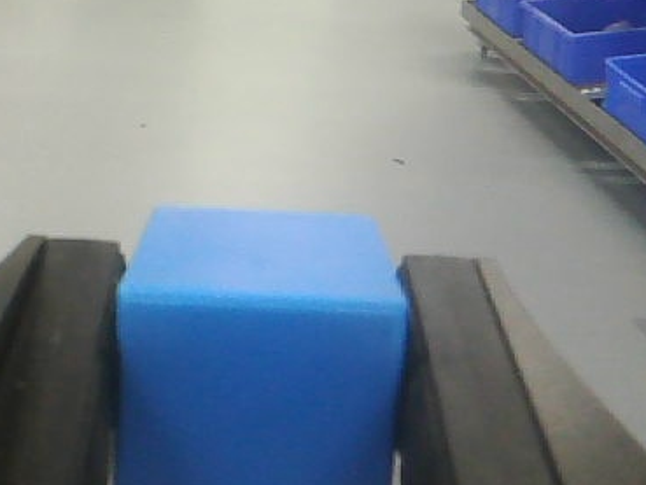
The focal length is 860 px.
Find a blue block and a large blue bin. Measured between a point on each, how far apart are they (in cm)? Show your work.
Blue block: pixel (265, 319), depth ≈ 9.9 cm
Large blue bin: pixel (568, 35), depth ≈ 243.7 cm
Offset across the image ≈ 94.9 cm
Depth offset = 243.7 - 9.9 = 233.8 cm
Distance = √(offset across the image² + depth offset²) = √(94.9² + 233.8²) = 252.3 cm
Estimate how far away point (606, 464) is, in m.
0.080
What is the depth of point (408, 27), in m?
3.491
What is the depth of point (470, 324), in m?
0.100
